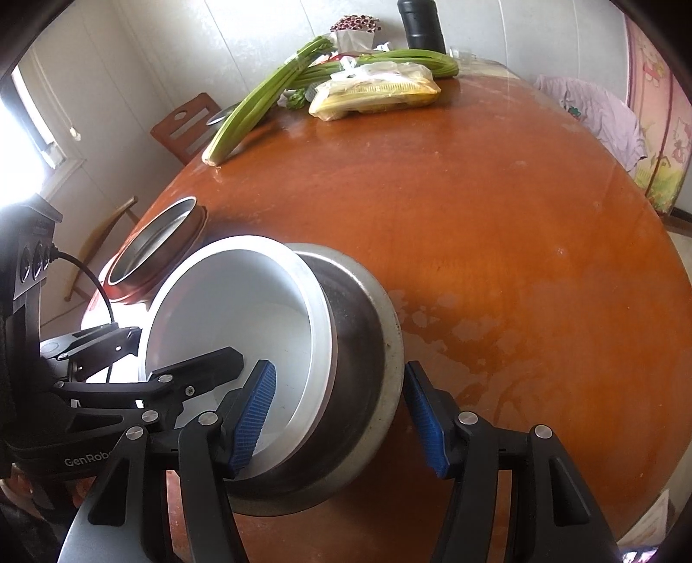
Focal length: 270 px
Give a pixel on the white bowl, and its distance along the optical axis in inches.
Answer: <233, 312>, 5.8 in
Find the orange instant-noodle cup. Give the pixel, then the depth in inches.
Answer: not in this picture
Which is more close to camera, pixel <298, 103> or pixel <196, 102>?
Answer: pixel <298, 103>
